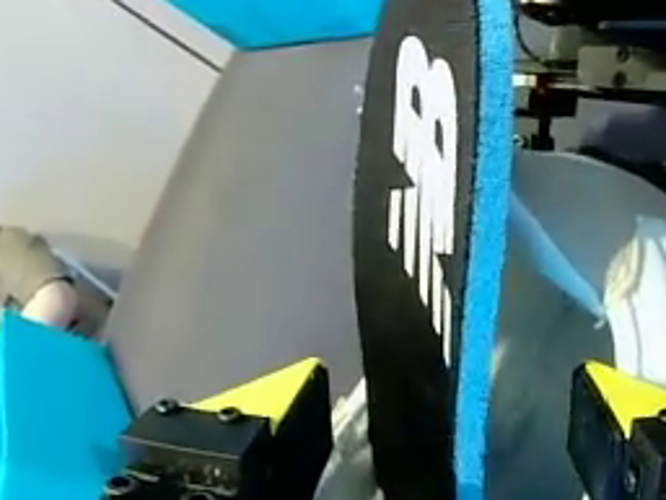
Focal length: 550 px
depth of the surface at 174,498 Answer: 8.0 cm
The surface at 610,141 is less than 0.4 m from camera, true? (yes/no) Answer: yes
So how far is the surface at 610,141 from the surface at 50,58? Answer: 162.2 cm
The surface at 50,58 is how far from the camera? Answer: 141.2 cm
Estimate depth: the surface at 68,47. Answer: 143.6 cm
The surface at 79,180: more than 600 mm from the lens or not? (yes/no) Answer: yes
